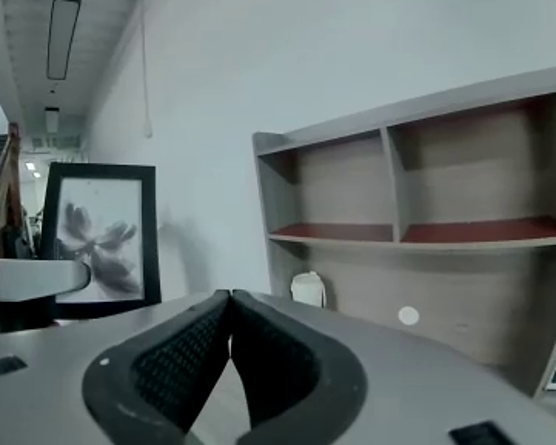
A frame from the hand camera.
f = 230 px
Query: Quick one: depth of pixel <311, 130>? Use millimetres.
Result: 593 millimetres
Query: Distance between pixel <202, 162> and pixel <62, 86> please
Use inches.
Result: 116.9 inches
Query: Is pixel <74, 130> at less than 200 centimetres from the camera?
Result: No
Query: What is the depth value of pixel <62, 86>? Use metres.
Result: 1.852 metres
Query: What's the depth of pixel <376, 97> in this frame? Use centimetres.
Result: 47.6 centimetres
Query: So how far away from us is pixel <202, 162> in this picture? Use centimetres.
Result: 92.5 centimetres
